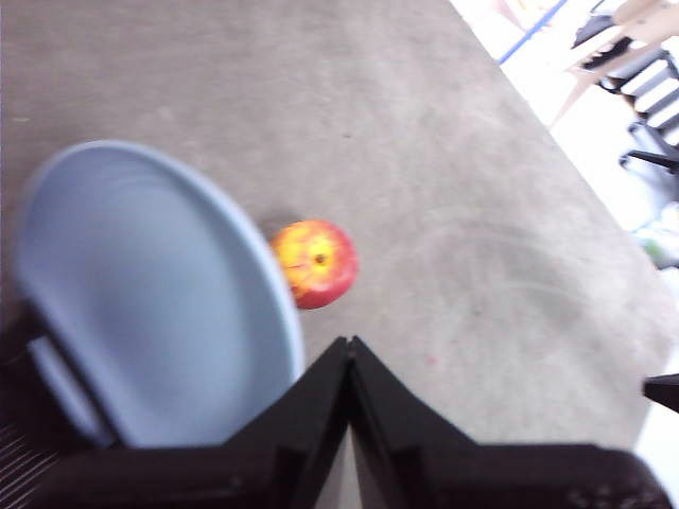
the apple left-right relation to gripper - left
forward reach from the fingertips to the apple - 10 inches
